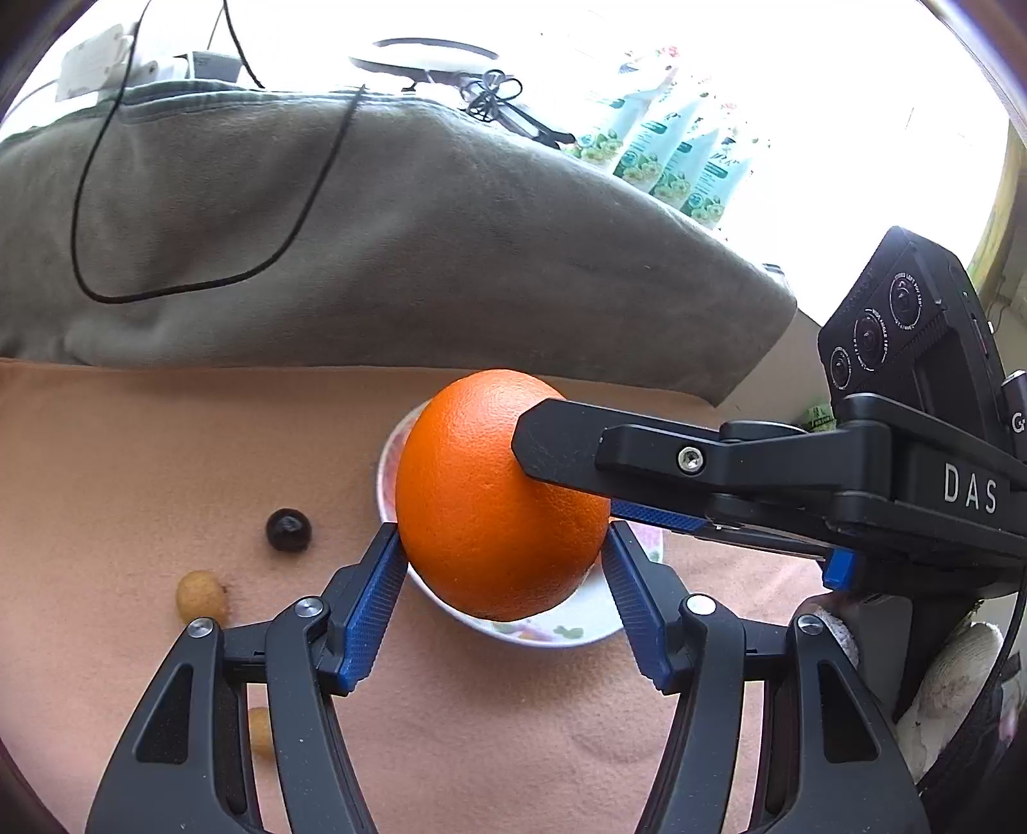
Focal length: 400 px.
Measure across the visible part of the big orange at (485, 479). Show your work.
Real span ≈ 6.8 cm
Endpoints: (437, 393), (558, 606)
Span in the image = √((558 − 437)² + (606 − 393)²) = 245 px
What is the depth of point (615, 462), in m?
0.074
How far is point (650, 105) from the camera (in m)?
0.314
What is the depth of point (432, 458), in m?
0.098
